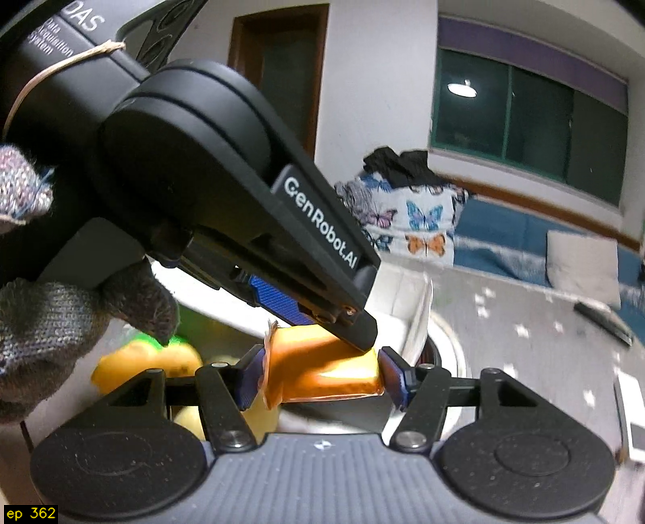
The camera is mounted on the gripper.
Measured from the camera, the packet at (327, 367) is thirteen centimetres away.
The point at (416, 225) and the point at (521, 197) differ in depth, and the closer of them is the point at (416, 225).
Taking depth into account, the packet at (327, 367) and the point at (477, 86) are two hundred eighty-two centimetres apart.
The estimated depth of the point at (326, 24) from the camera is one hundred sixty-three centimetres.
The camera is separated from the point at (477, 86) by one hundred ninety-three centimetres.
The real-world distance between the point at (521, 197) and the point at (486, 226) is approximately fifty-seven centimetres.
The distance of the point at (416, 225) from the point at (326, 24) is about one hundred sixty-seven centimetres.
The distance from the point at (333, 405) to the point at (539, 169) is two hundred eighty-six centimetres.
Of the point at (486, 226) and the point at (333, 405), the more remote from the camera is the point at (486, 226).
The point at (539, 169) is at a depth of two hundred three centimetres.
